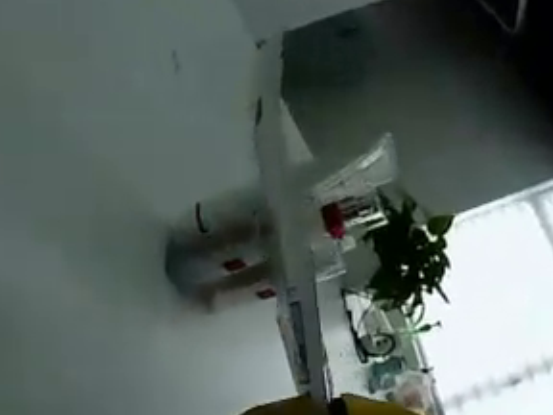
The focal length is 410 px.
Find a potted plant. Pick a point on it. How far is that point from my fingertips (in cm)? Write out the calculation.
Where the fingertips would meet: at (318, 366), depth ≈ 12.4 cm
Potted plant: at (408, 264), depth ≈ 117.9 cm
Ahead = object depth - fingertip depth = 117.9 - 12.4 = 105.5 cm
Right of the fingertips ≈ 24.4 cm
Down from the fingertips ≈ 10.9 cm
Total distance = √(ahead² + right² + down²) = √(105.5² + 24.4² + 10.9²) = 108.8 cm
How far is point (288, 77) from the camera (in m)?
3.27
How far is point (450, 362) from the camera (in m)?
2.27
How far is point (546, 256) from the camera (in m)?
2.40
